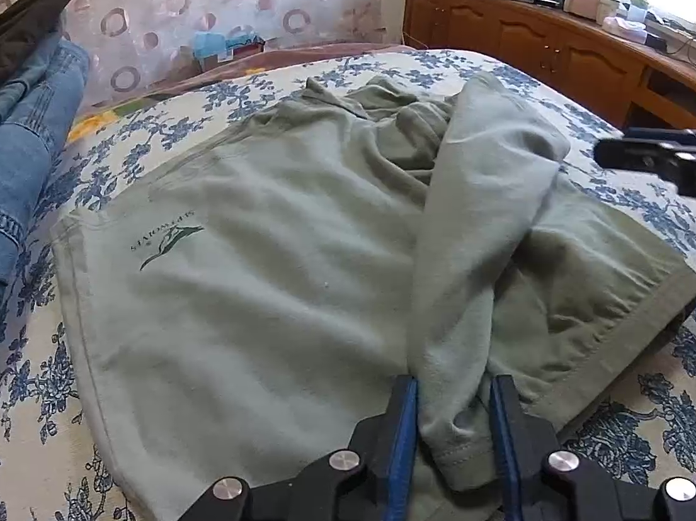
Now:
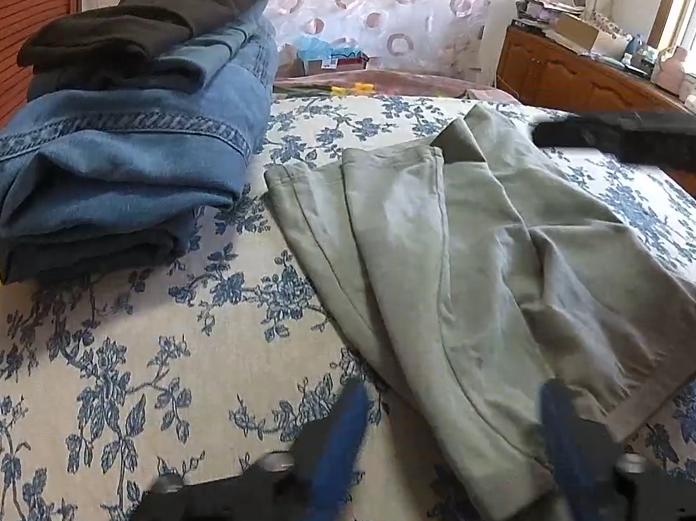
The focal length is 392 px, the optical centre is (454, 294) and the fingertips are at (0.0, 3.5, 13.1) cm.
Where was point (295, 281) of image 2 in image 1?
[63, 362]
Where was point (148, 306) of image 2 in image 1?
out of view
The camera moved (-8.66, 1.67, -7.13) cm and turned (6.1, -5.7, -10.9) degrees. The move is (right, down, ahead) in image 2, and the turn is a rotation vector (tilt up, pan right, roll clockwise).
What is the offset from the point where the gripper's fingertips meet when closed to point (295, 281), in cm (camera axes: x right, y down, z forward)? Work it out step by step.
Same point in image 1: (63, 362)
Lens distortion: too large to triangulate
Estimated depth ≈ 19.2 cm
Right of the camera ≈ -8.3 cm
Down from the camera ≈ -0.7 cm
From the fingertips = (right, down, depth) − fingertips = (-8.3, -0.7, 19.2) − (0.0, 3.5, 13.1) = (-8.3, -4.2, 6.1) cm
Between the fingers? no
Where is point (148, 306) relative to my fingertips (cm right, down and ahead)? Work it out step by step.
Same point in image 1: out of view, so can't triangulate
Estimated depth ≈ 15.7 cm
Right of the camera ≈ -15.9 cm
Down from the camera ≈ 0.6 cm
From the fingertips = (right, down, depth) − fingertips = (-15.9, 0.6, 15.7) − (0.0, 3.5, 13.1) = (-15.9, -2.9, 2.6) cm
Between the fingers? no
